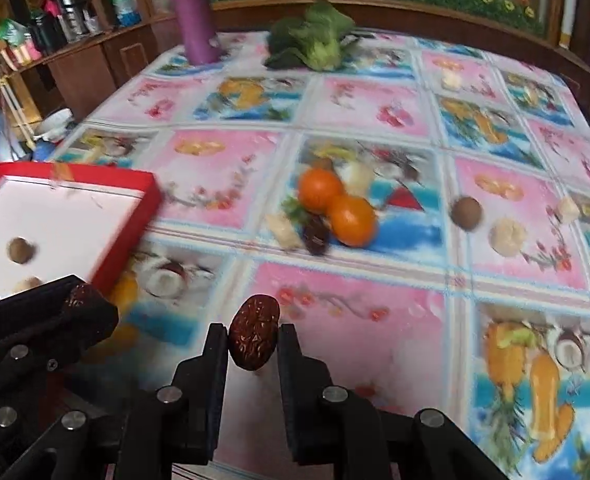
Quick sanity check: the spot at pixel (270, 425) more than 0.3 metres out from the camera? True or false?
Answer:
false
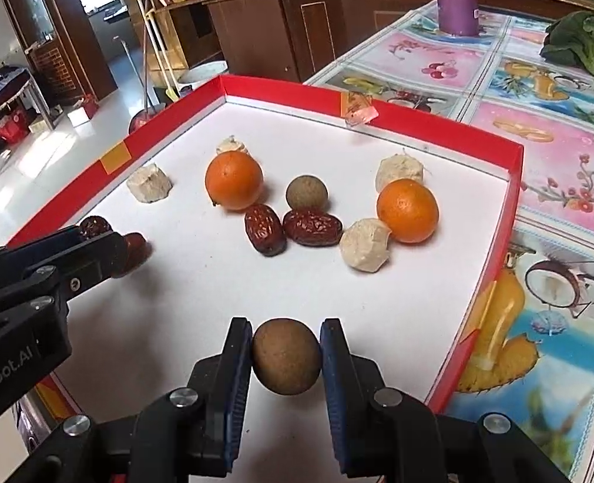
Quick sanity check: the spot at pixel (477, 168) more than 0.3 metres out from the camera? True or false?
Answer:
false
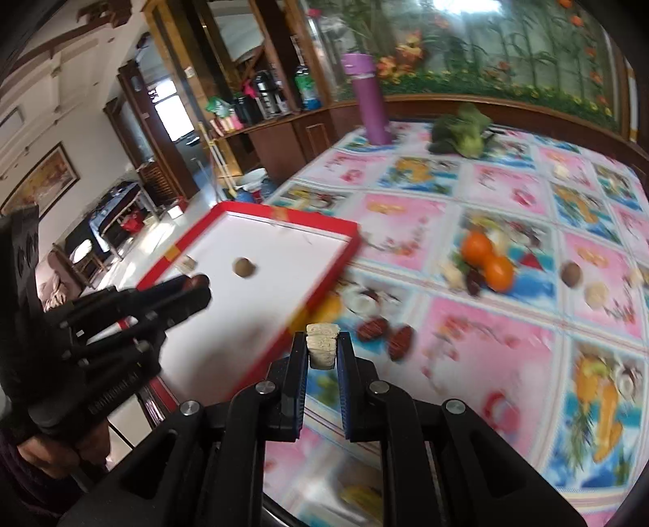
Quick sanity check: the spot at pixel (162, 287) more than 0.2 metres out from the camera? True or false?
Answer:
false
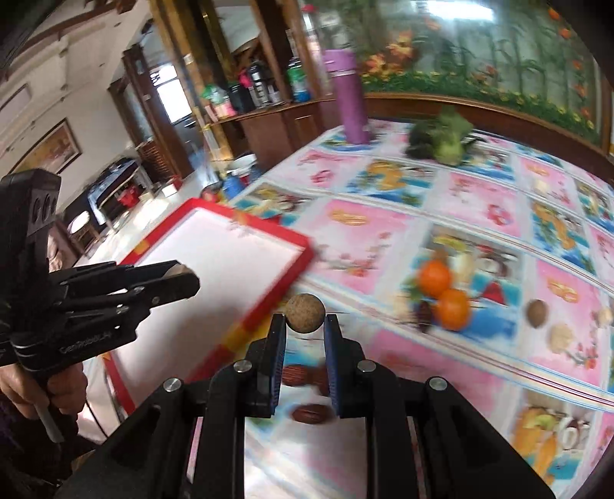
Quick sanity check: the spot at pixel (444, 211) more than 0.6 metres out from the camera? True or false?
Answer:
false
